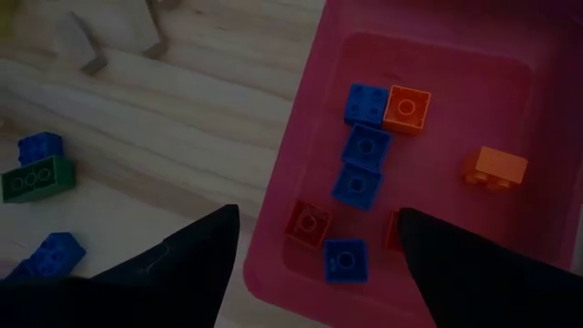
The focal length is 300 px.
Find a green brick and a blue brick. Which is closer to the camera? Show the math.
Green brick: pixel (41, 179), depth ~ 29.7 cm
Blue brick: pixel (344, 251), depth ~ 23.3 cm
Comparison: 23.3 < 29.7
Closer to the camera: blue brick
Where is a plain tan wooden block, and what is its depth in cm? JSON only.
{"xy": [82, 51], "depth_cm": 32.7}
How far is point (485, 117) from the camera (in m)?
0.254
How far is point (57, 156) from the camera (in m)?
0.301
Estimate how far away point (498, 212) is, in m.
0.238
